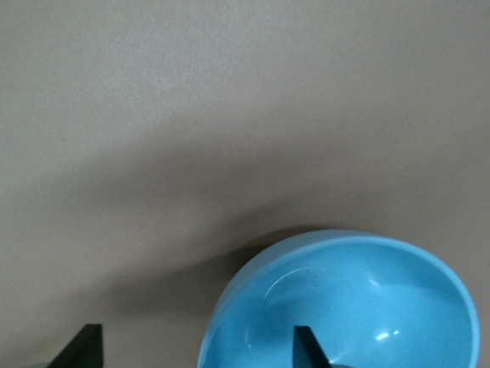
What's the camera's distance to the blue bowl located at column 388, row 307? Round it. That's 19cm.
The blue bowl located at column 388, row 307 sideways from the fingers: how far? Round it. 11cm right or so.
